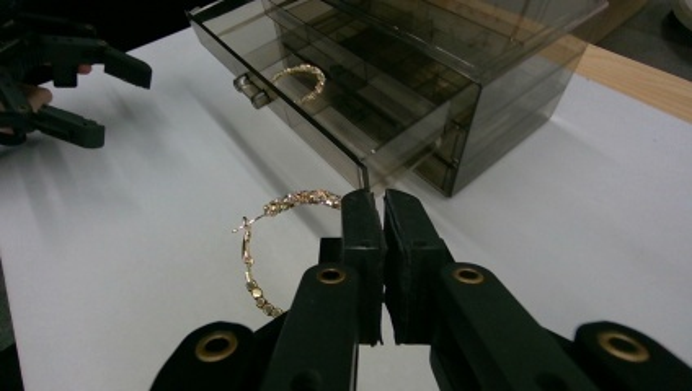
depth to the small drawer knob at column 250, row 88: 9.3 inches
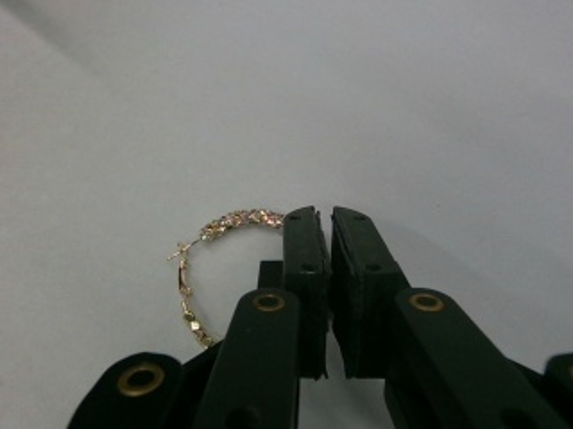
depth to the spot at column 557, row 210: 4.5 inches
